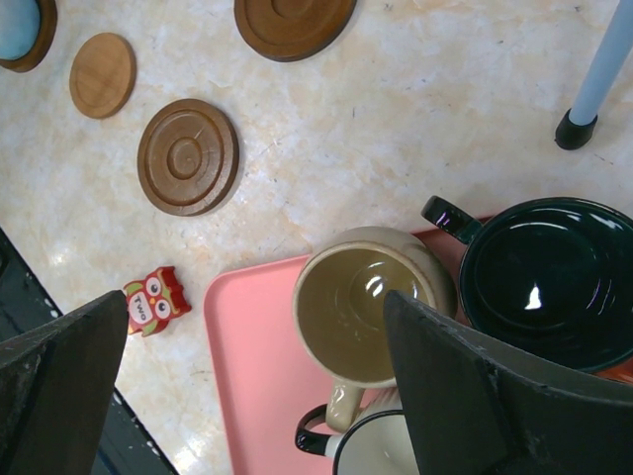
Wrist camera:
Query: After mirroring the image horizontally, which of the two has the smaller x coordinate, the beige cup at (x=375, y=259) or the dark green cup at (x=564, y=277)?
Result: the dark green cup
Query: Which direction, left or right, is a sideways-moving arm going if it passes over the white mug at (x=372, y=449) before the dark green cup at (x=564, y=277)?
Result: right
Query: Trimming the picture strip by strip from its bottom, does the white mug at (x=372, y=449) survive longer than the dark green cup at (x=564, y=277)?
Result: no
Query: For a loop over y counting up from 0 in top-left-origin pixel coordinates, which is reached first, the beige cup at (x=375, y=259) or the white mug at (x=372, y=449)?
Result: the beige cup
